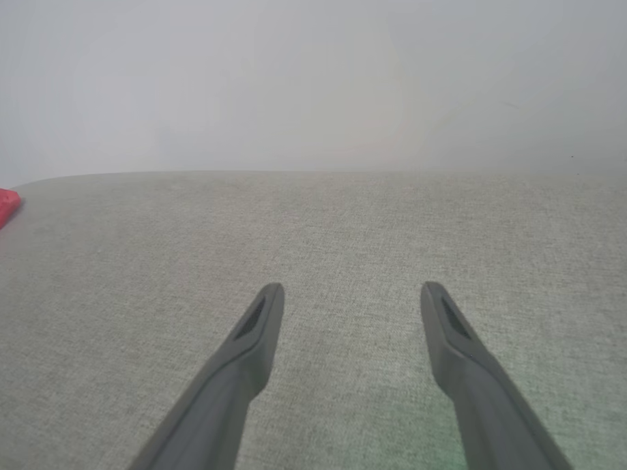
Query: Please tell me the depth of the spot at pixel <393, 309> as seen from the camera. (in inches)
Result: The depth is 6.5 inches.
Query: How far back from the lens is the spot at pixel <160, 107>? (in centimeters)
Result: Maybe 60.5 centimeters.
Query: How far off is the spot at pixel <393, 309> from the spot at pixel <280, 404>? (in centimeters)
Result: About 6.8 centimeters apart.
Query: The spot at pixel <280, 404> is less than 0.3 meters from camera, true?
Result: Yes
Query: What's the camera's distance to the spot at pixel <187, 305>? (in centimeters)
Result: About 19.6 centimeters.
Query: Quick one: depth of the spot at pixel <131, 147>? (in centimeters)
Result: Somewhere near 67.7 centimeters.
